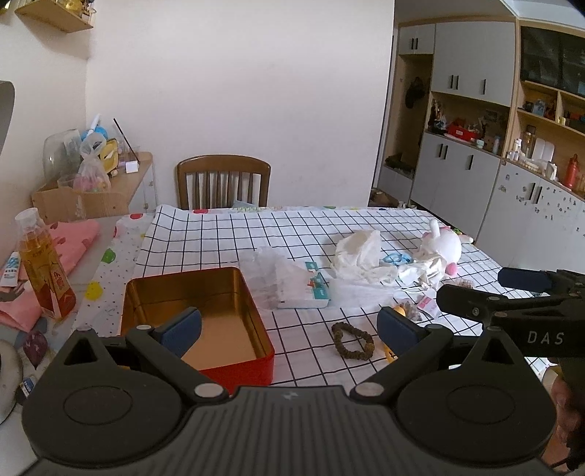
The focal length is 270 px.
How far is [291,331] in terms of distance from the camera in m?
0.397

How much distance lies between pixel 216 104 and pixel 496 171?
85.21 inches

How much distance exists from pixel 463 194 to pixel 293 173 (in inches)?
67.98

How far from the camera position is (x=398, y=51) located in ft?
8.160

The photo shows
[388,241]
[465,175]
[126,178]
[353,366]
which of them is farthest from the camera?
[465,175]

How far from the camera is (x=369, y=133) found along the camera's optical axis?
147.4 centimetres

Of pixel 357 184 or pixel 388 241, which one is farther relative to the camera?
pixel 357 184

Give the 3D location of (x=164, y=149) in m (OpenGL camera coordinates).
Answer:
(-0.604, 0.457, -1.171)

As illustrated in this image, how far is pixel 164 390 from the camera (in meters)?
0.055

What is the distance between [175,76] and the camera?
1012mm

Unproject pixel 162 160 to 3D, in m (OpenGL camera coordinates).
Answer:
(-0.619, 0.410, -1.193)

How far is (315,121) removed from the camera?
134.5 centimetres

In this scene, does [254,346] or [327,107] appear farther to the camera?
[327,107]

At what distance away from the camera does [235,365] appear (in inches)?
10.44

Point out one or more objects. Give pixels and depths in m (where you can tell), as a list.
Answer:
- white plush toy (442,249): 0.558 m
- wooden chair (223,183): 1.304 m
- amber bottle (44,271)
- brown bead bracelet (353,341)
- tissue pack (316,291): 0.451 m
- clear plastic bag (274,271)

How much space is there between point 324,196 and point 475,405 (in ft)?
5.206

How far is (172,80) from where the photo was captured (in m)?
1.016

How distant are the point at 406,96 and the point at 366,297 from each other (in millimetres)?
3319
